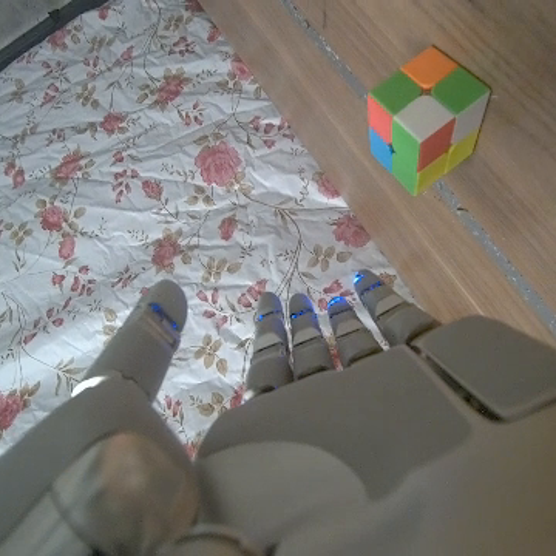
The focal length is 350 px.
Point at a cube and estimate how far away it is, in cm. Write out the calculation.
Position in the image: (427, 105)
Opposite edges: (394, 75), (461, 161)
Size in pixels = √((461 − 394)² + (161 − 75)²) = 109 px
Physical size ≈ 6.7 cm
Depth = focal length × physical size ÷ size in pixels = 350 × 6.7 ÷ 109 = 21.5 cm
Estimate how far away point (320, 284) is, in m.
0.546
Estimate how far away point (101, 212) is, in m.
0.638
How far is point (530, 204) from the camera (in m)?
0.216
